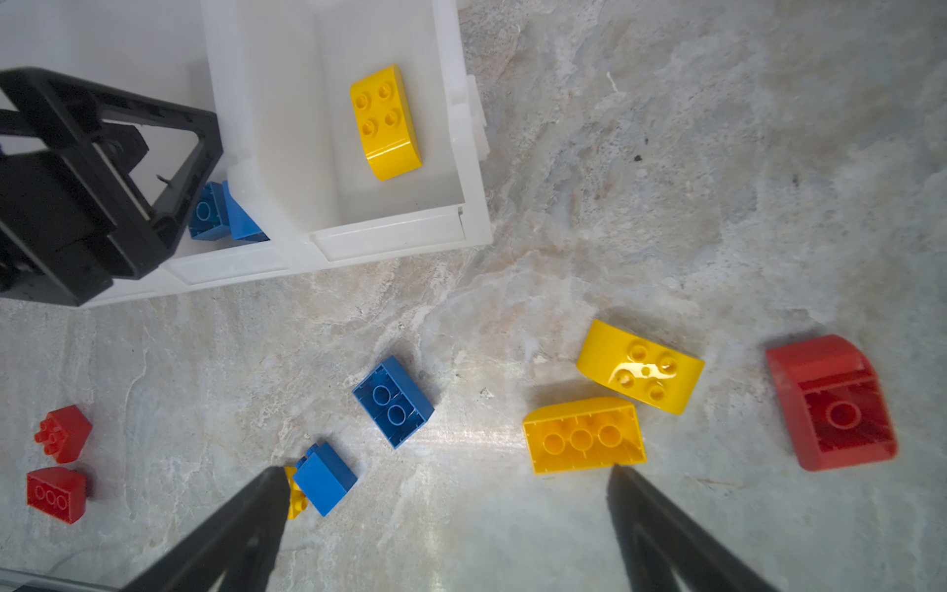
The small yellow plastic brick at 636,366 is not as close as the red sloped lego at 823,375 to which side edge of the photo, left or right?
right
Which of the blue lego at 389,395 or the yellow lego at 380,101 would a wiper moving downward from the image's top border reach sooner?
the yellow lego
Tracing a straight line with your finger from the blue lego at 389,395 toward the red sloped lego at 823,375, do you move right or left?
right
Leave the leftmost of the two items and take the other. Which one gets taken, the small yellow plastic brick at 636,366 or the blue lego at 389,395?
the small yellow plastic brick
